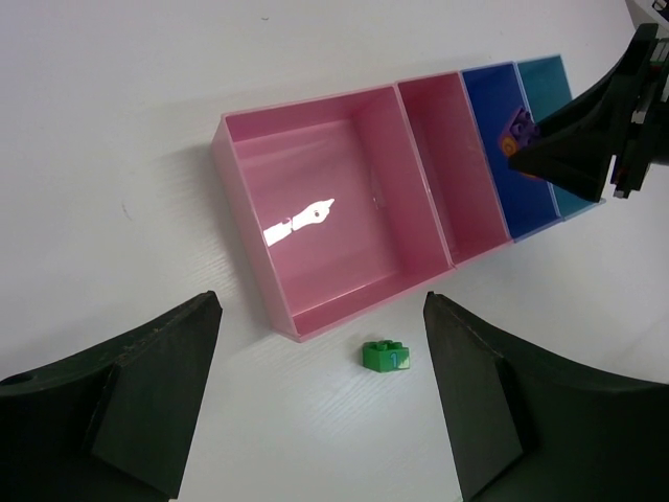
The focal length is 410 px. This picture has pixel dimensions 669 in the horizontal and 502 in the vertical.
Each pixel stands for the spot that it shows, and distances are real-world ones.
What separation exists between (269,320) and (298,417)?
0.292 ft

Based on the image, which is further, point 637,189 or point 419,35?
point 419,35

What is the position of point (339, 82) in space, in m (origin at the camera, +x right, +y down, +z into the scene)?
(0.001, -0.165, 0.398)

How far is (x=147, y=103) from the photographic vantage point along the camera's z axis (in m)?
0.323

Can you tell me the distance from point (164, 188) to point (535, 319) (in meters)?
0.426

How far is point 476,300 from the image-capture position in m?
0.449

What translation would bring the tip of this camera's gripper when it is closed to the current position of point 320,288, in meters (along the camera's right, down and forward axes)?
(-0.010, 0.015, 0.223)

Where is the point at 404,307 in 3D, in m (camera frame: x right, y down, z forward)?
(0.065, 0.056, 0.409)

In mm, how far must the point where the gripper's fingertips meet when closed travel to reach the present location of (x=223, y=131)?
183

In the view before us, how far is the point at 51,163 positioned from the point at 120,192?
4.9 cm

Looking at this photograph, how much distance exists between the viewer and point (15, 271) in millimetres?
280

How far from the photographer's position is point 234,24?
358 millimetres

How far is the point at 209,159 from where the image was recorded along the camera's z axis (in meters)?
0.340

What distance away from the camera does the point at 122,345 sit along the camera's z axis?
0.313 ft

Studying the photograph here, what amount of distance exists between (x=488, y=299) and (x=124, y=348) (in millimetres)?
424

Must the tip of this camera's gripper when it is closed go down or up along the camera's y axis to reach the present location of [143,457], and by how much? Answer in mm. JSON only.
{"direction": "down", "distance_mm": 29}

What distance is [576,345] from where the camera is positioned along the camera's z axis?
51.0 centimetres

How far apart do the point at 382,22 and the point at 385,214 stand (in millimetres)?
204

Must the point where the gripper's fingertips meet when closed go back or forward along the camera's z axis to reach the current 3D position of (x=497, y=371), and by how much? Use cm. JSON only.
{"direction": "back", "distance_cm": 6.5}

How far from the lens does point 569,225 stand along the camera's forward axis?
52.3 centimetres

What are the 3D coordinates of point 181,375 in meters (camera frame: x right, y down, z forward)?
(-0.044, 0.035, 0.115)

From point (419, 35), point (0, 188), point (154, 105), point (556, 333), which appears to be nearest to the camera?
point (0, 188)

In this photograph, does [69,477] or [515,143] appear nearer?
[69,477]

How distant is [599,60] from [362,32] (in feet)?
1.275

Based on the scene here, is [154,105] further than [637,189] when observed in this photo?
Yes

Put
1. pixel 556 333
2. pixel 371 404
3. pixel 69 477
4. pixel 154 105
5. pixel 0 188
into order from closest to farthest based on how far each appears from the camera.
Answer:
pixel 69 477
pixel 0 188
pixel 154 105
pixel 371 404
pixel 556 333

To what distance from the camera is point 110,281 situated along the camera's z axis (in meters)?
0.303
